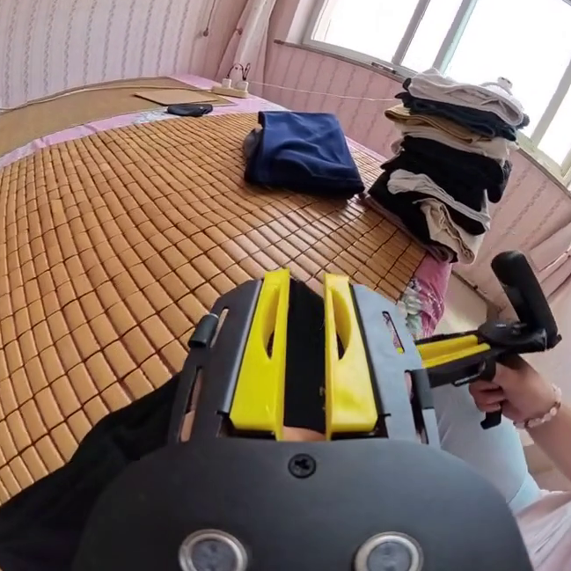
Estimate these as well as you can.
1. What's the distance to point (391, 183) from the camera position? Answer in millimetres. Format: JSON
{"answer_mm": 567}
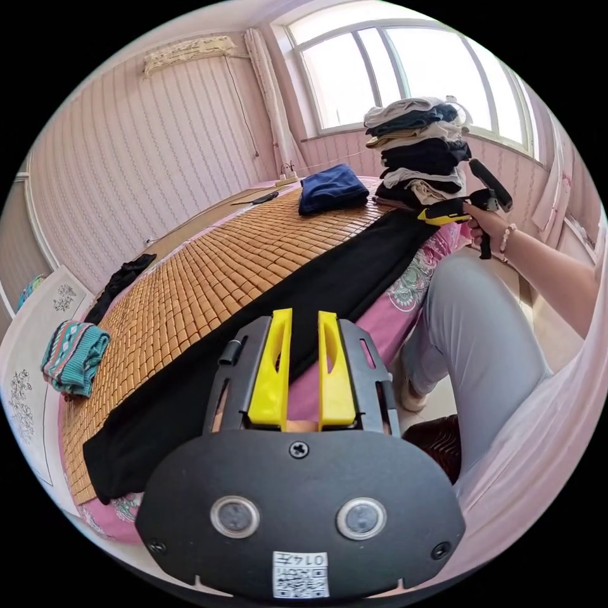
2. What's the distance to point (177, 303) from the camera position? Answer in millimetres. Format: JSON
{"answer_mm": 487}
